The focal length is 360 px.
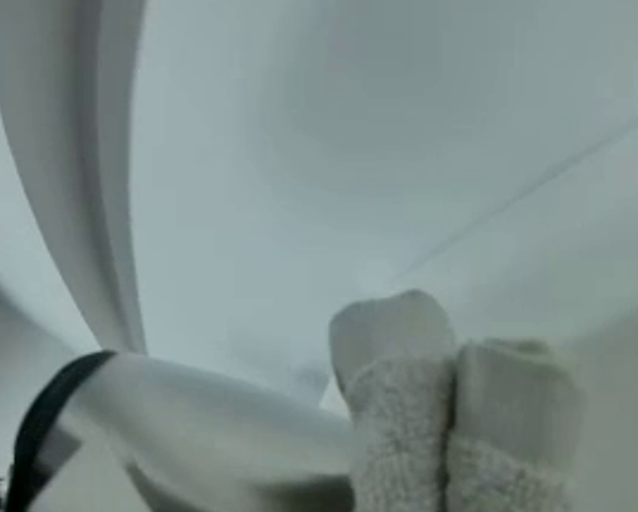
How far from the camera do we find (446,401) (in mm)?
73

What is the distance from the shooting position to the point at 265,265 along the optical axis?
78.6 centimetres

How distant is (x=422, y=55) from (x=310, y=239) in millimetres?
367

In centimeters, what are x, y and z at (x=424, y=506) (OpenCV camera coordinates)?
(2.0, 5.3, 6.3)

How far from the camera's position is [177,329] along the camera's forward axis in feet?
4.92

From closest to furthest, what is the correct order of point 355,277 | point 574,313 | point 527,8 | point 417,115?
point 574,313, point 527,8, point 417,115, point 355,277

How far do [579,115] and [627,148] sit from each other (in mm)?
63

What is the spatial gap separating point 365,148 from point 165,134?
359 mm

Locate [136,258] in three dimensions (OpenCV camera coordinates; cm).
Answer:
(-53.6, -0.6, 109.3)

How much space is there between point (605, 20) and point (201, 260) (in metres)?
0.87

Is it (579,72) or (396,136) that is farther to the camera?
(396,136)

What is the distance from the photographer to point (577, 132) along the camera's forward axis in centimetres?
29.9

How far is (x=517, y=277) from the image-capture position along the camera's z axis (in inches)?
11.16

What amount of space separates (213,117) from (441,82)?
0.34m

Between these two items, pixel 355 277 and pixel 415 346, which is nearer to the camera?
pixel 415 346

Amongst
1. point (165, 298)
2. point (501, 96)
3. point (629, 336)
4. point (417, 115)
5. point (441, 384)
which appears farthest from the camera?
point (165, 298)

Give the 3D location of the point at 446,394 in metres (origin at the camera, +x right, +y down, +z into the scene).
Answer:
(0.028, 0.031, 0.074)

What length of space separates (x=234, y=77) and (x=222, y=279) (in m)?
0.55

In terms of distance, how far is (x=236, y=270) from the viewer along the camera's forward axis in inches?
33.76

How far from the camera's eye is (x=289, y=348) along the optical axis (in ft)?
3.58

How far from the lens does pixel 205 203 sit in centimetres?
71.6

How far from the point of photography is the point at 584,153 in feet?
1.00

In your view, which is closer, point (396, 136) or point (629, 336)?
point (629, 336)
